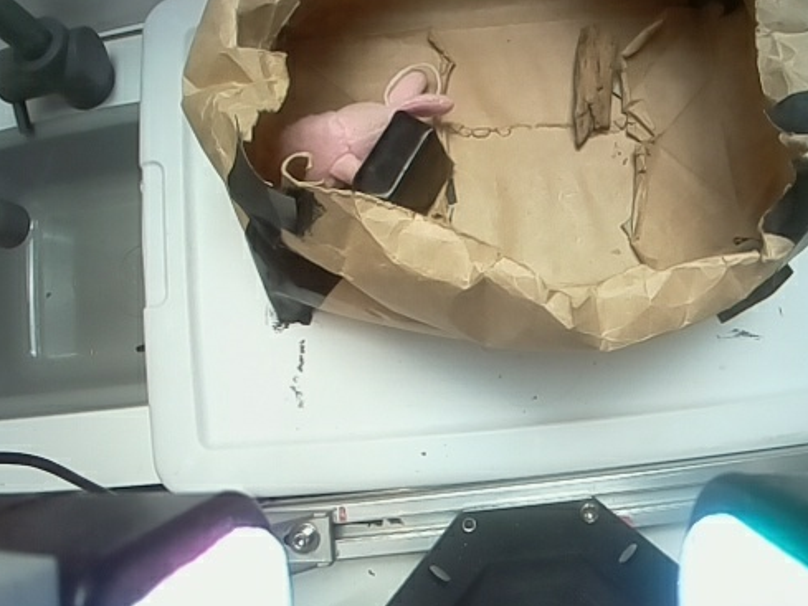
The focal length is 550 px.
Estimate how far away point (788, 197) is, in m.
0.188
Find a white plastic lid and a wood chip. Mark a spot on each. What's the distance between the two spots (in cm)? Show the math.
White plastic lid: pixel (511, 400), depth: about 28.7 cm
Wood chip: pixel (595, 85), depth: about 29.6 cm
Gap in the image plane: about 17.9 cm
Depth gap = 29.6 - 28.7 = 0.9 cm
Total distance = sqrt(gap in the image plane^2 + depth gap^2) = sqrt(17.9^2 + 0.9^2) = 17.9 cm
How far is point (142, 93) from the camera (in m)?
0.297
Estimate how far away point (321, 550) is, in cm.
27.7
